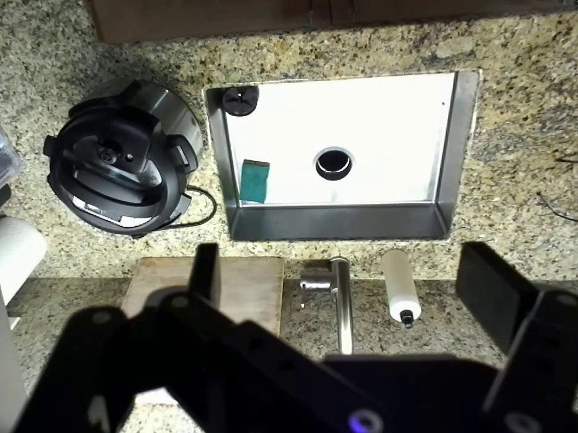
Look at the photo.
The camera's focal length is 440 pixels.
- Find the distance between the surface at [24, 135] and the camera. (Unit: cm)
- 95.6 cm
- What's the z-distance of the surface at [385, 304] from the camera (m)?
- 1.073 m
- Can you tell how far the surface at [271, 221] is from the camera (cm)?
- 116.9 cm
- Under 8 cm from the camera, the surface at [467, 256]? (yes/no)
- no
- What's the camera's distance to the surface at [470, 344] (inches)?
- 38.4 in
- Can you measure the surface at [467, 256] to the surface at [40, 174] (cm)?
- 108.3 cm
